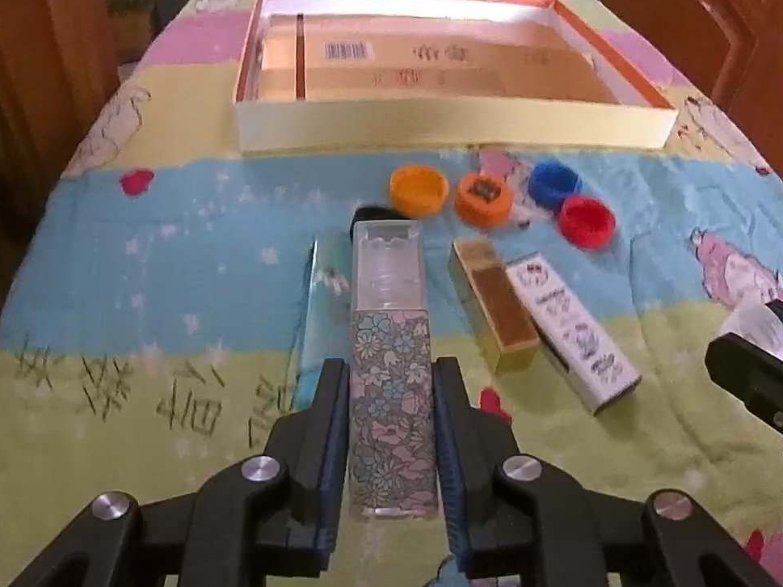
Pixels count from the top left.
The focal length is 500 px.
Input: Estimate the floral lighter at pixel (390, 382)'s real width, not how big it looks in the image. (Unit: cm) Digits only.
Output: 1.9
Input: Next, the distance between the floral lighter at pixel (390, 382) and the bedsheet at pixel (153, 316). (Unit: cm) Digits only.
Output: 13.4
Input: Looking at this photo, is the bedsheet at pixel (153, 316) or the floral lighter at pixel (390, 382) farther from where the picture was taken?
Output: bedsheet
